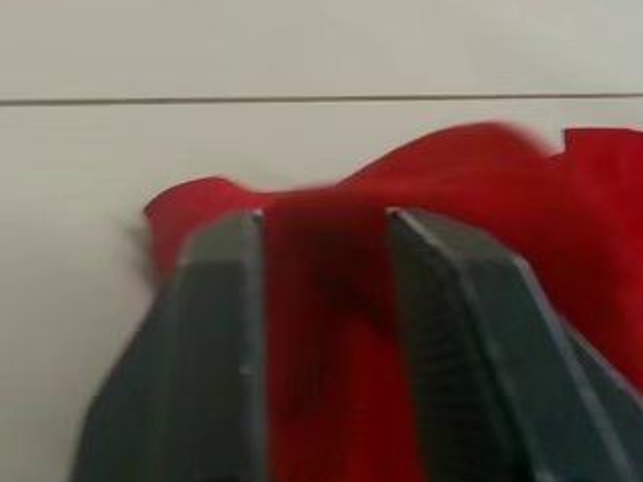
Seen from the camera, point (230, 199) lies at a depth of 162 mm.
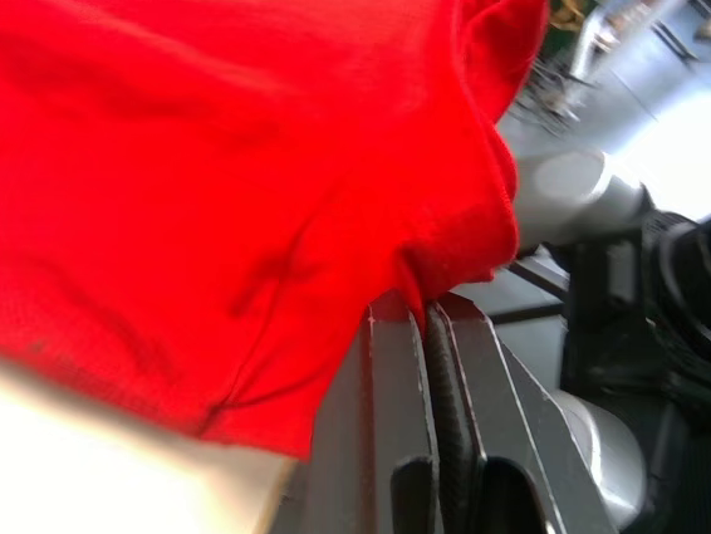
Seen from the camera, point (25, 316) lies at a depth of 135 mm.
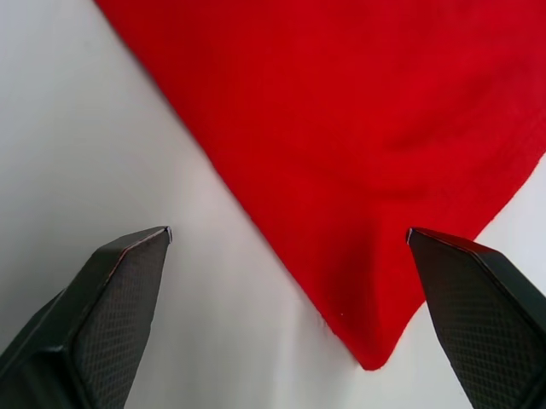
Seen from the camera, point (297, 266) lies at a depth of 108 mm.
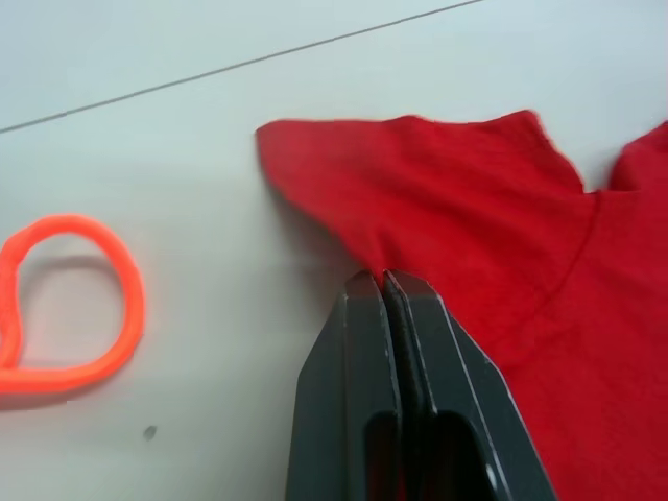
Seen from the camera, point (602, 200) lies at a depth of 138 mm.
